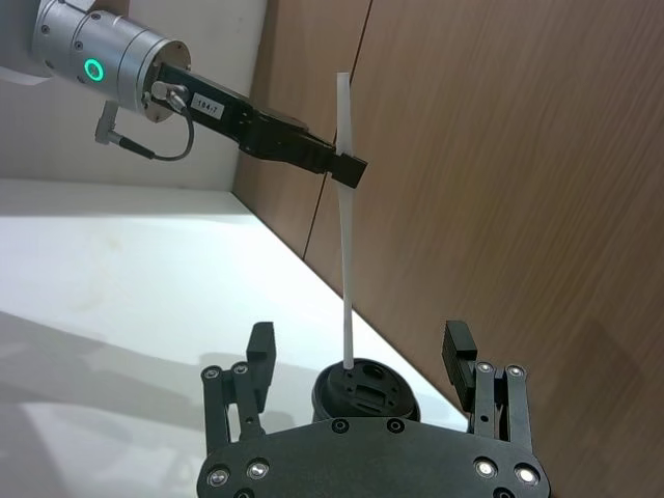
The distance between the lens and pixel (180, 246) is 70cm.
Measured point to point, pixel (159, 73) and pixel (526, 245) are 38cm apart.
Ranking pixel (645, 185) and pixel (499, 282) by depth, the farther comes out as pixel (499, 282).
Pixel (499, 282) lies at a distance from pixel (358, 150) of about 31cm.
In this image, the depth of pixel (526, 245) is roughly 44cm.
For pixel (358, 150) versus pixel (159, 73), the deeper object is pixel (358, 150).
